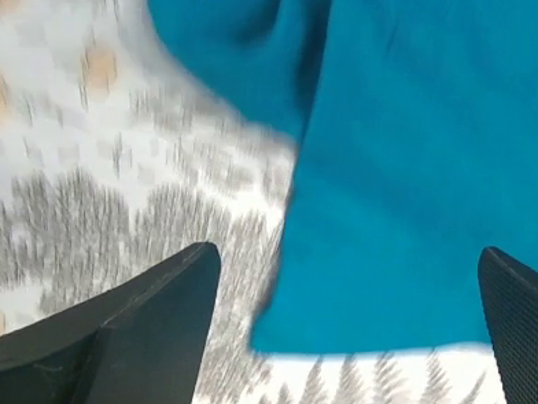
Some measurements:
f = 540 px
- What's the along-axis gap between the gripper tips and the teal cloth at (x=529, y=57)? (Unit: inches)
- For the fingertips to be even with the teal cloth at (x=529, y=57), the arm must advance 4.9 in.
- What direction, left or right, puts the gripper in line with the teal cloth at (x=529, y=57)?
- The teal cloth at (x=529, y=57) is positioned to the gripper's right.
